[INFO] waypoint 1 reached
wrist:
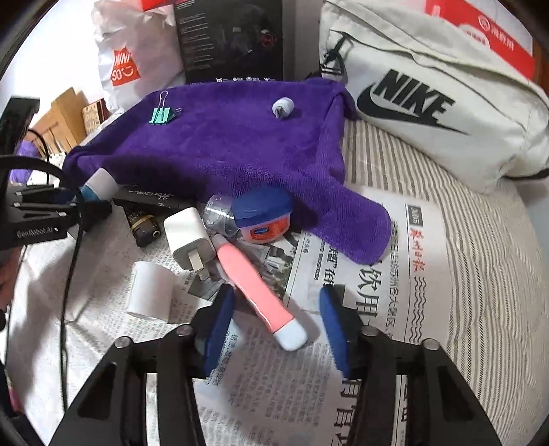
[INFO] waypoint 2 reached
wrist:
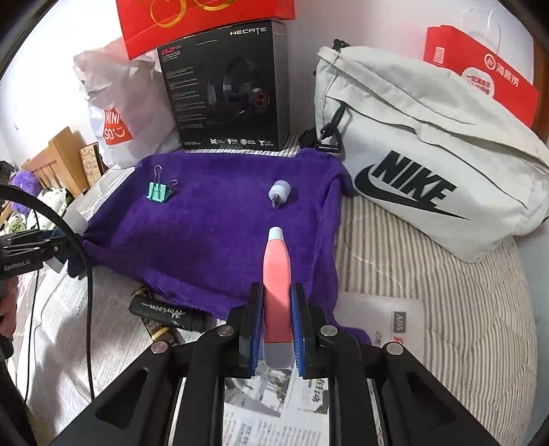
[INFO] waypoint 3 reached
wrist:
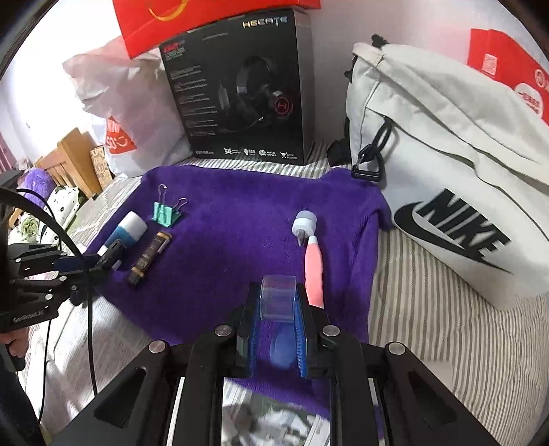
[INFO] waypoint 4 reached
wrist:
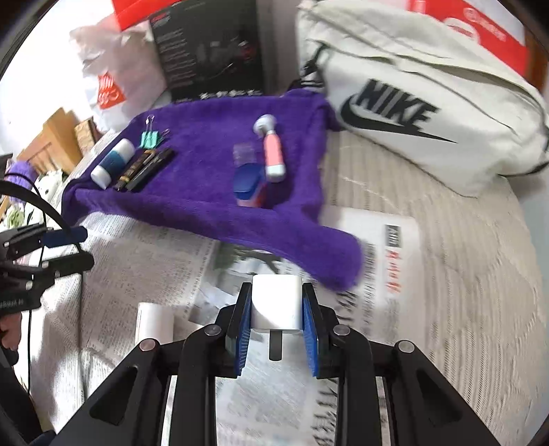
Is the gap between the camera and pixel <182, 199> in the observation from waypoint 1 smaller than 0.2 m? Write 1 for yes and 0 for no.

1

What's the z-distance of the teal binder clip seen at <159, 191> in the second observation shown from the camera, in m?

Relative to the camera, the teal binder clip seen at <159, 191> in the second observation shown sits at a depth of 0.289 m.

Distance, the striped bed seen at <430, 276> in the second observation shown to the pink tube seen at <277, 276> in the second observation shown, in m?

The actual distance between the striped bed seen at <430, 276> in the second observation shown and the pink tube seen at <277, 276> in the second observation shown is close to 0.189 m.

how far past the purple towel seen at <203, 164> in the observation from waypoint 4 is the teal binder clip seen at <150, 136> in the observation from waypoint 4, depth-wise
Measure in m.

The extra depth of the teal binder clip seen at <150, 136> in the observation from waypoint 4 over the purple towel seen at <203, 164> in the observation from waypoint 4 is 0.038 m.

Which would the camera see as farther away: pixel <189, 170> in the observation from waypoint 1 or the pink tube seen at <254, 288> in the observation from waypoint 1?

Comparing how far pixel <189, 170> in the observation from waypoint 1 and the pink tube seen at <254, 288> in the observation from waypoint 1 are from the camera, the farther is pixel <189, 170> in the observation from waypoint 1.

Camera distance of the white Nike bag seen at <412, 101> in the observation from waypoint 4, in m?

Along the camera's viewing axis, the white Nike bag seen at <412, 101> in the observation from waypoint 4 is 0.163 m out.

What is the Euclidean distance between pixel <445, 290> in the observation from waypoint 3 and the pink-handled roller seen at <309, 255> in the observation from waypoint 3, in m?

The actual distance between pixel <445, 290> in the observation from waypoint 3 and the pink-handled roller seen at <309, 255> in the observation from waypoint 3 is close to 0.157 m.

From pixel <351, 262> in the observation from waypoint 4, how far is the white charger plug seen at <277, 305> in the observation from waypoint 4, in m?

The segment joining pixel <351, 262> in the observation from waypoint 4 and the white charger plug seen at <277, 305> in the observation from waypoint 4 has a length of 0.062 m.

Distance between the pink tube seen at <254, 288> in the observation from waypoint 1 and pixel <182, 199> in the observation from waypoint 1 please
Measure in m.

As the crow flies, the pink tube seen at <254, 288> in the observation from waypoint 1 to pixel <182, 199> in the observation from waypoint 1 is 0.092 m.

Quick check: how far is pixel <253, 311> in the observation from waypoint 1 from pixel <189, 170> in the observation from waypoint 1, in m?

Taking depth into account, pixel <253, 311> in the observation from waypoint 1 and pixel <189, 170> in the observation from waypoint 1 are 0.108 m apart.

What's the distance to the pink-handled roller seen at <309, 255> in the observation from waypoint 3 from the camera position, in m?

The distance from the camera to the pink-handled roller seen at <309, 255> in the observation from waypoint 3 comes out to 0.198 m.

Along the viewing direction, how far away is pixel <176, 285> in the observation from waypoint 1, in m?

In camera coordinates, pixel <176, 285> in the observation from waypoint 1 has a depth of 0.128 m.

